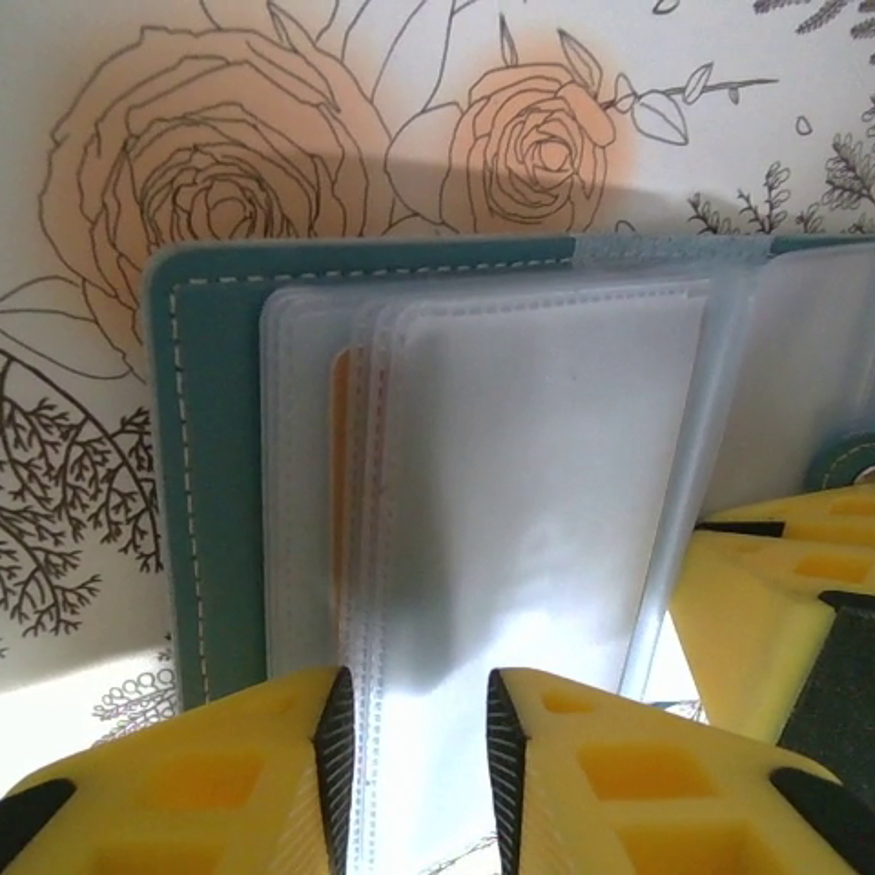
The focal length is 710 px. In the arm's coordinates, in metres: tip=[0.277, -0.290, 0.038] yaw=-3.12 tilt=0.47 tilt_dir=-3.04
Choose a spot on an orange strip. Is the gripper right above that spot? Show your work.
Orange strip: pixel (341, 478)
Spot straight below the gripper: (403, 672)
Error right in the picture ≈ -0.006 m
Error up in the picture ≈ 0.030 m
Picture right, in the arm's axes = (cos(yaw), sin(yaw)) = (cos(-3.12), sin(-3.12)) = (-1.000, -0.022)
Picture up, in the arm's axes = (-sin(yaw), cos(yaw)) = (0.022, -1.000)
Move = error right * picture right + error up * picture up = -0.006 * (-1.000, -0.022) + 0.030 * (0.022, -1.000) = (0.007, -0.030) m
New position = tip + move = (0.277, -0.290) + (0.007, -0.030) = (0.284, -0.320) m
Length of the move = sqrt(0.007^2 + (-0.030)^2) = 0.031 m
Lined up (within 0.02 m)? 0.031 >= 0.02, so no
